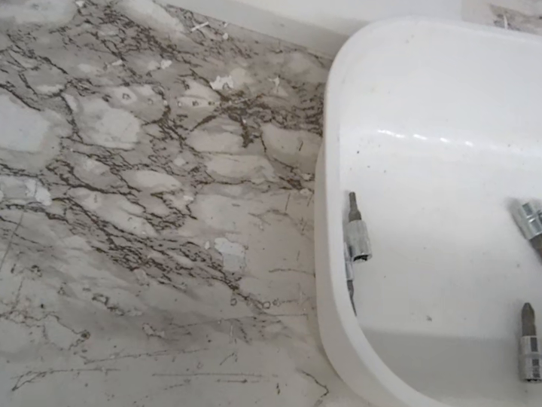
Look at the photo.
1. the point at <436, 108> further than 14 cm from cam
Yes
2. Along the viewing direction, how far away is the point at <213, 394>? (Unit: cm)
Around 21.0 cm
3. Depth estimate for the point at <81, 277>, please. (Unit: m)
Around 0.221 m
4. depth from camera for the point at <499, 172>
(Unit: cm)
Around 28.4 cm
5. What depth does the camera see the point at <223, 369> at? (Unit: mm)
Around 215 mm
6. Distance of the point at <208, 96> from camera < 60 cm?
Yes
